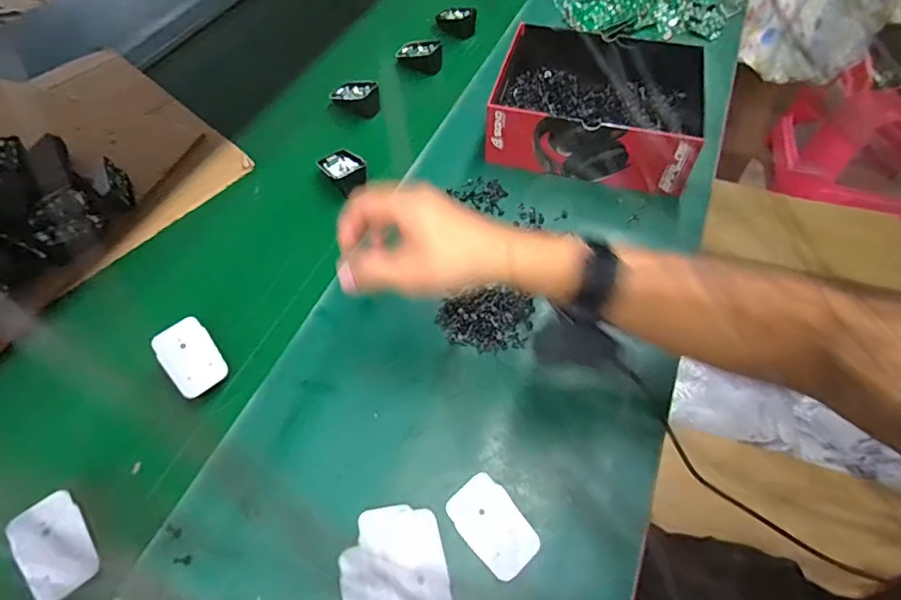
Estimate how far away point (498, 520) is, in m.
0.404
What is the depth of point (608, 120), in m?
0.628
